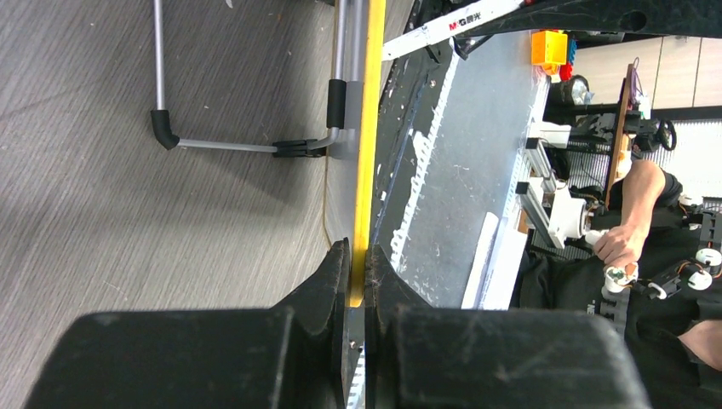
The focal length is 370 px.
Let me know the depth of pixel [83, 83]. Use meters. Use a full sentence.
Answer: The z-distance from the camera to pixel [83, 83] is 0.21 meters.
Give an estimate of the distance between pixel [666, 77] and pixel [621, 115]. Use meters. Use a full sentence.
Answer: Taking depth into account, pixel [666, 77] and pixel [621, 115] are 1.95 meters apart.
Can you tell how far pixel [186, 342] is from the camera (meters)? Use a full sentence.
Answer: The camera sees pixel [186, 342] at a depth of 0.03 meters.
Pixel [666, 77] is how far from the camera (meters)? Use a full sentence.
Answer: The z-distance from the camera to pixel [666, 77] is 3.75 meters.
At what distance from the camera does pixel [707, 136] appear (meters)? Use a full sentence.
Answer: The depth of pixel [707, 136] is 3.34 meters.
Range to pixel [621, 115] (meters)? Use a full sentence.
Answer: Measured from the camera, pixel [621, 115] is 2.51 meters away.
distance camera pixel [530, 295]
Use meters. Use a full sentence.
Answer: Pixel [530, 295] lies at roughly 1.06 meters from the camera.
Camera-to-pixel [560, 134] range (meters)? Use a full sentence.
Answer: From where the picture was taken, pixel [560, 134] is about 3.37 meters away.
